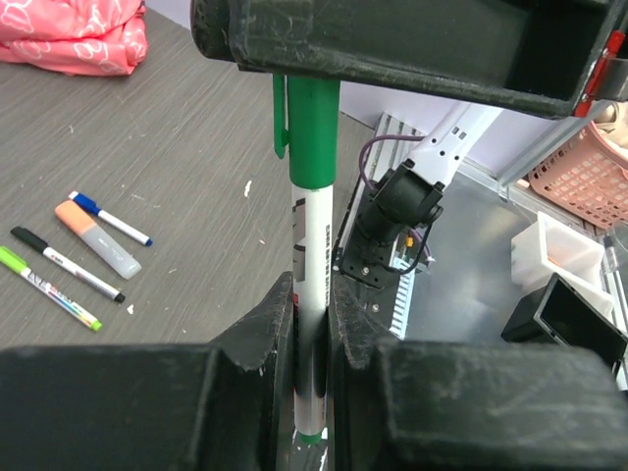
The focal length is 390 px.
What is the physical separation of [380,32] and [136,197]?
1.610ft

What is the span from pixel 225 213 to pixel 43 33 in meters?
0.334

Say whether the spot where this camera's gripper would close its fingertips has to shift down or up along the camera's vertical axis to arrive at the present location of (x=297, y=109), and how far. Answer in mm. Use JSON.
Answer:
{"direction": "up", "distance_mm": 43}

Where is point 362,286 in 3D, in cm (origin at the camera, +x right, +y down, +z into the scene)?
(6.9, 6.9, 54.6)

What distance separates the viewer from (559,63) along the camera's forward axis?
86 mm

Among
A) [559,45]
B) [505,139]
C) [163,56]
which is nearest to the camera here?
[559,45]

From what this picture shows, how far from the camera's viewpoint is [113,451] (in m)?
0.029

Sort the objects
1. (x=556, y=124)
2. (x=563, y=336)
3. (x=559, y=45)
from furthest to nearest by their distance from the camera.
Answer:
(x=556, y=124) → (x=563, y=336) → (x=559, y=45)

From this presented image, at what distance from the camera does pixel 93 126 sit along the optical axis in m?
0.527

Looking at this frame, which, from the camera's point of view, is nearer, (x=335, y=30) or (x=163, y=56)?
(x=335, y=30)

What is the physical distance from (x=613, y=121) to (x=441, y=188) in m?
0.516

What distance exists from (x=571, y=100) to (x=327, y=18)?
0.198ft

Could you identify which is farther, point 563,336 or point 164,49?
point 164,49

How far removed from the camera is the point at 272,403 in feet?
0.216

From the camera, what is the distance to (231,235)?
0.516 m

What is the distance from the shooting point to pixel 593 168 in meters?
0.743

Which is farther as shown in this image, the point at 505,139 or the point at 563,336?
the point at 505,139

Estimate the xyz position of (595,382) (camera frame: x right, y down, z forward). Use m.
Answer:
(0.024, 0.013, 0.033)

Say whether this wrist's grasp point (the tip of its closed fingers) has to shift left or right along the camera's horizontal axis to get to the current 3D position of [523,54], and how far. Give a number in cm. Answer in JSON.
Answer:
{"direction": "right", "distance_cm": 5.1}

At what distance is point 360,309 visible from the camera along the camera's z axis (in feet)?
0.343

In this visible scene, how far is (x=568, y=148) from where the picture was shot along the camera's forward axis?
2.476 feet

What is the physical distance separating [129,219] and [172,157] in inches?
4.74

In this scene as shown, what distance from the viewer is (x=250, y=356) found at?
7.1cm

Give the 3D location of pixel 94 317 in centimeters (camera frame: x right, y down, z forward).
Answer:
(-22.8, 8.4, 39.7)

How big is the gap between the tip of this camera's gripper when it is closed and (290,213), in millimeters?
428

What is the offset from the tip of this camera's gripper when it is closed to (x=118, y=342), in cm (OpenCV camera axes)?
(-20.3, 9.4, 25.0)

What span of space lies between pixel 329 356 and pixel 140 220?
43.9cm
